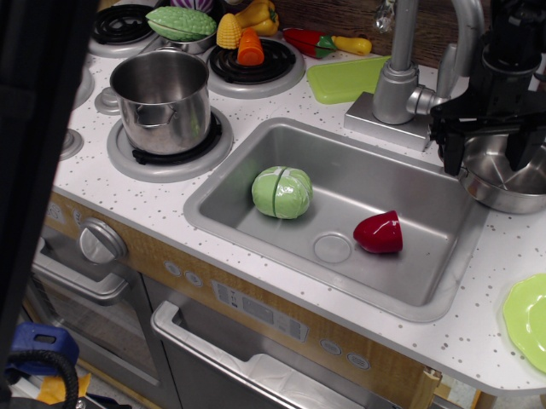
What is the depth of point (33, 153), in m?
0.15
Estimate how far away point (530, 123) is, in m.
0.42
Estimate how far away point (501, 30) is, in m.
0.36
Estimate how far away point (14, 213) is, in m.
0.15
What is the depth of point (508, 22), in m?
0.35
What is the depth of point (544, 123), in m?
0.41
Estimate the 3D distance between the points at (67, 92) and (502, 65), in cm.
32.1
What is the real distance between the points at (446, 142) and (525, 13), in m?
0.11
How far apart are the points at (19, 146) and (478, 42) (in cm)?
35.7
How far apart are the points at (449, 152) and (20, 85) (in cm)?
35.8
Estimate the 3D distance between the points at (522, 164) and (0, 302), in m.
0.41
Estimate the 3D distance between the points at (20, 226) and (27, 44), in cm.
5.5
